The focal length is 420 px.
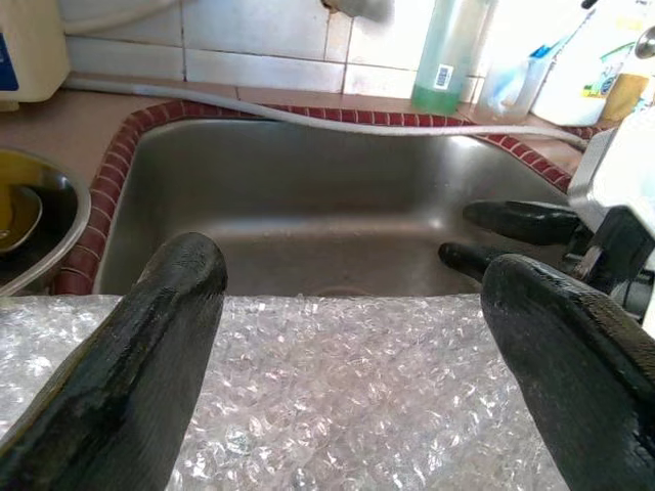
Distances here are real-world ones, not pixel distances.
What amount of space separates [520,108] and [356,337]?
504 millimetres

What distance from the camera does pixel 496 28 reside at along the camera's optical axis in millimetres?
543

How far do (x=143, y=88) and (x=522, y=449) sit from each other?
0.438 m

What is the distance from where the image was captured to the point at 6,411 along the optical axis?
0.108m

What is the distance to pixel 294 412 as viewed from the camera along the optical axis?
121 millimetres

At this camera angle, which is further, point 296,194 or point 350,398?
point 296,194

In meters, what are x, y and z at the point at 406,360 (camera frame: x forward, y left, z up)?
(0.143, -0.027, -0.041)

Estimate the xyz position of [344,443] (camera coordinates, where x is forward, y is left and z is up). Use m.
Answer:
(0.117, -0.004, -0.057)

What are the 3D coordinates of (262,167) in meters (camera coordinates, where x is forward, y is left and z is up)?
(0.466, 0.076, 0.086)

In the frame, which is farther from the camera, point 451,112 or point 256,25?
point 451,112

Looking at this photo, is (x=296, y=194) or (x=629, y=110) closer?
(x=296, y=194)

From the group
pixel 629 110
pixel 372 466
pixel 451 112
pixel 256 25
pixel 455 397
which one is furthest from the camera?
pixel 629 110

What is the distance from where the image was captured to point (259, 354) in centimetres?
13.3

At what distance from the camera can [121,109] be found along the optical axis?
382 mm

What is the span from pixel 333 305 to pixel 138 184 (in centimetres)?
25.5

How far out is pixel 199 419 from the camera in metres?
0.115

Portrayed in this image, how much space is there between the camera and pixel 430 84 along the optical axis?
50.6 centimetres

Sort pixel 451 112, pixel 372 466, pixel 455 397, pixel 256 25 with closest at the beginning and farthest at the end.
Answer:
pixel 372 466, pixel 455 397, pixel 256 25, pixel 451 112

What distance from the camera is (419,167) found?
0.515 meters

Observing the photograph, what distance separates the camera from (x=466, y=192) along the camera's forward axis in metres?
0.524

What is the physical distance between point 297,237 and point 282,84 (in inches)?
7.57

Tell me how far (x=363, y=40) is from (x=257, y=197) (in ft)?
0.779

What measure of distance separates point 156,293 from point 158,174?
359 millimetres
